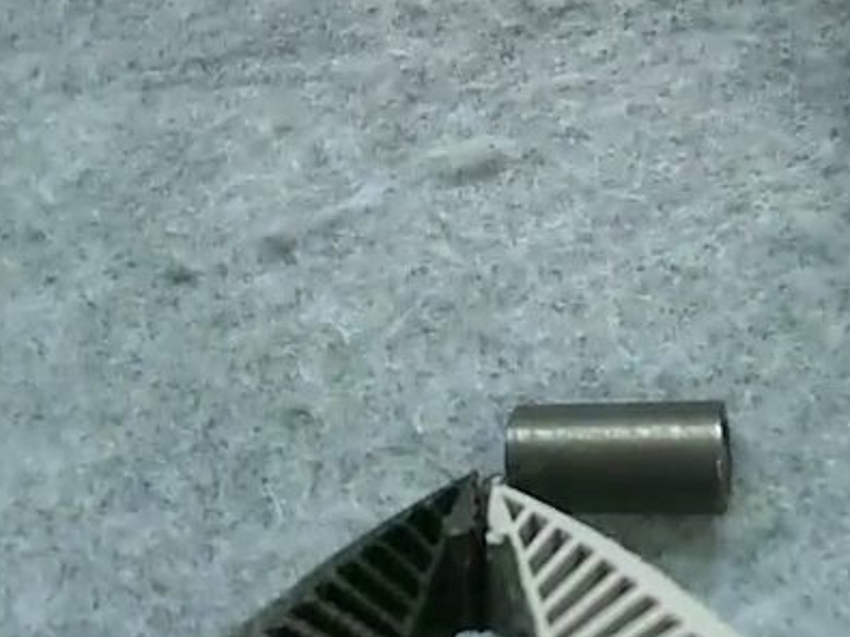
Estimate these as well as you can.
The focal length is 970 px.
- Find the true width of the loose black sleeve.
- About 1.7 cm
- What does the loose black sleeve measure lengthwise?
- About 3.5 cm
- Estimate the distance from the camera to the loose black sleeve.
- About 14.7 cm
